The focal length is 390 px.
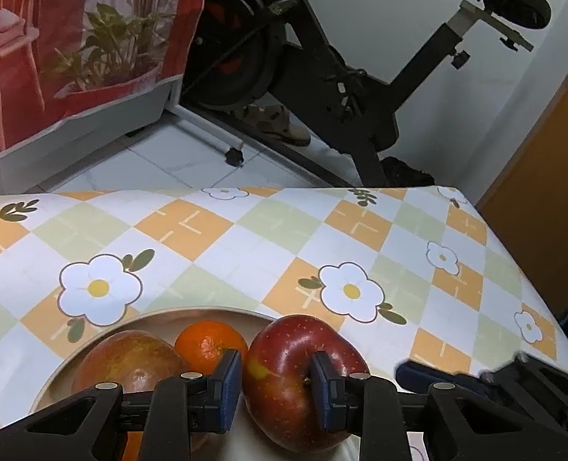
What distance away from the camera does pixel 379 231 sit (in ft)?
1.160

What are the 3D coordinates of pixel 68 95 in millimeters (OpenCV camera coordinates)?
(-488, -322, 750)

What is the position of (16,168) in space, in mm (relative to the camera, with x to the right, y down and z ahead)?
(-605, -157, 724)

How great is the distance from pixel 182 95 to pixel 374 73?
0.635m

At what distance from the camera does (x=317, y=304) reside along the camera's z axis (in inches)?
10.63

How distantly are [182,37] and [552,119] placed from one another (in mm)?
925

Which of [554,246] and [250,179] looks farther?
[250,179]

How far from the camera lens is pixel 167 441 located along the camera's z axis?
68 mm

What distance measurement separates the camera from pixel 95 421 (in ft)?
0.232

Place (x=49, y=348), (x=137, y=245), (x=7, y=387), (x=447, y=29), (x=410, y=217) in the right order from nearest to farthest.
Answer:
(x=7, y=387) < (x=49, y=348) < (x=137, y=245) < (x=410, y=217) < (x=447, y=29)

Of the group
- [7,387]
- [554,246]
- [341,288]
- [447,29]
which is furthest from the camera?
[447,29]

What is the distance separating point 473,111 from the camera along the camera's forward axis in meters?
1.099

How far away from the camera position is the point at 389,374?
0.243 meters

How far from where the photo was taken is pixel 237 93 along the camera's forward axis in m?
1.157

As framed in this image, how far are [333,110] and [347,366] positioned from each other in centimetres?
98.5

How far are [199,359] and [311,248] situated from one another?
0.158 m

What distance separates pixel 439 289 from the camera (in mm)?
320

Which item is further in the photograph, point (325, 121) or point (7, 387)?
point (325, 121)

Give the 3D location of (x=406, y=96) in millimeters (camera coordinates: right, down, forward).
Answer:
(319, -355, 935)

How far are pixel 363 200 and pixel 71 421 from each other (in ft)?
1.145

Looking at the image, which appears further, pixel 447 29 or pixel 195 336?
pixel 447 29

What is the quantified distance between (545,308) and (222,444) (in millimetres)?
376

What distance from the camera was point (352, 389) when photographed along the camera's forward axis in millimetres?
109
